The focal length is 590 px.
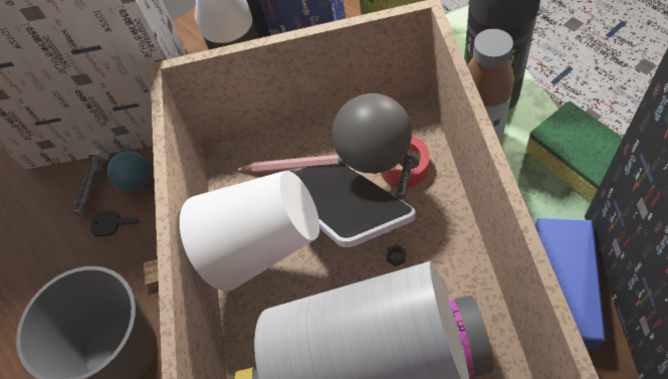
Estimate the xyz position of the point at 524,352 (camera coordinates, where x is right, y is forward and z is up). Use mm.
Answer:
(152, 461, -130)

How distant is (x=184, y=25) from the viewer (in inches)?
28.37

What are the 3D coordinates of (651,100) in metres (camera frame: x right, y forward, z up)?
(0.203, 0.370, 0.057)

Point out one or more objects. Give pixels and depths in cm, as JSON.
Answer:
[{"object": "key", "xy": [108, 223], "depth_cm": 58.2}, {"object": "ball", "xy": [129, 171], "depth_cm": 57.2}, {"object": "cup", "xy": [86, 331], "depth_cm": 51.5}, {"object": "phone", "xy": [353, 204], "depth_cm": 48.9}]

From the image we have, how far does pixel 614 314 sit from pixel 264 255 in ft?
0.950

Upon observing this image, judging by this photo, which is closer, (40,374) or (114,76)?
(40,374)

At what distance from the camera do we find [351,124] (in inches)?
18.27

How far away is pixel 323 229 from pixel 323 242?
2.89 inches

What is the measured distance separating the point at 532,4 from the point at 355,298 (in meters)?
0.294

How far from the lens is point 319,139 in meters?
0.602

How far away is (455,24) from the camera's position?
2.177ft

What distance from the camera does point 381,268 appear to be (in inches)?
20.43

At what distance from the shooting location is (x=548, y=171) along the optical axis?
550 millimetres

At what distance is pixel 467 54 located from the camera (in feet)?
1.811

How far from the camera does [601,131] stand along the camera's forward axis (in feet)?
1.740

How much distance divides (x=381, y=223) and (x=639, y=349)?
219mm

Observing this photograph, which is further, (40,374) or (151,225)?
(151,225)
